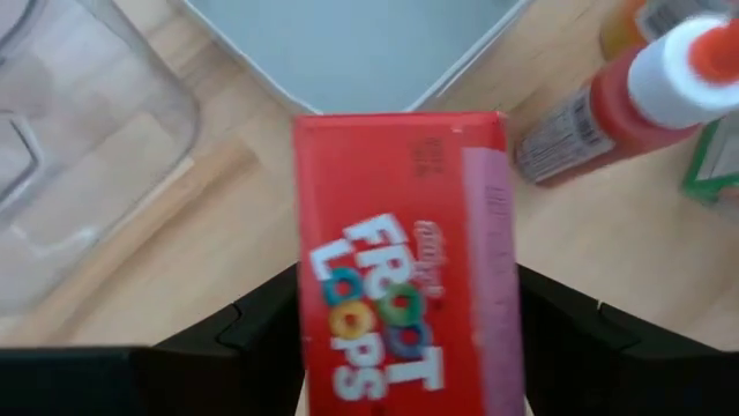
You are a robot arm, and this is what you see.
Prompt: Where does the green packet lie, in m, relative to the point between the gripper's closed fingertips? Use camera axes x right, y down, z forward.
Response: (0.154, -0.035, 0.069)

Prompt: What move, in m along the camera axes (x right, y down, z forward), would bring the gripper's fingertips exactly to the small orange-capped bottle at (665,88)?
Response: (0.072, -0.053, -0.006)

